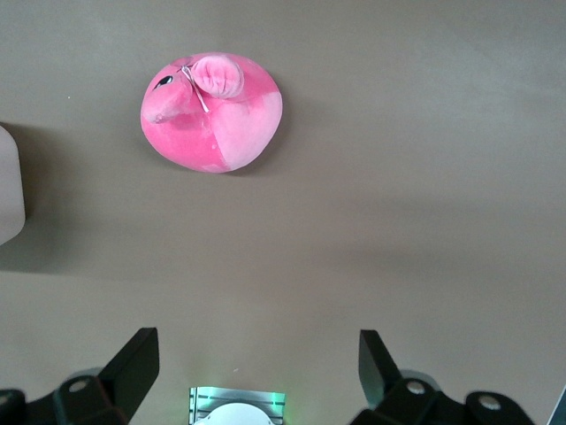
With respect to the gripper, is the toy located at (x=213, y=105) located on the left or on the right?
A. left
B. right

A

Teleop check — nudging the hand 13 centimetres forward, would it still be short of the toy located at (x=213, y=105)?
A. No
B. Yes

B

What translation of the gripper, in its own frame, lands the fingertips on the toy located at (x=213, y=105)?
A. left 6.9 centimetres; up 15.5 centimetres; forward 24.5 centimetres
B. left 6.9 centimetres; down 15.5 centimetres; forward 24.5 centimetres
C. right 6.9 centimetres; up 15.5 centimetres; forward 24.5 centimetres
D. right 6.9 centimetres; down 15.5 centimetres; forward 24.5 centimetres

A

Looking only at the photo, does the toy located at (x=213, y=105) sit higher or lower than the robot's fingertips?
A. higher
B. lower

A

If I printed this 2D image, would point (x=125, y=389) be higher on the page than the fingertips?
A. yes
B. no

B

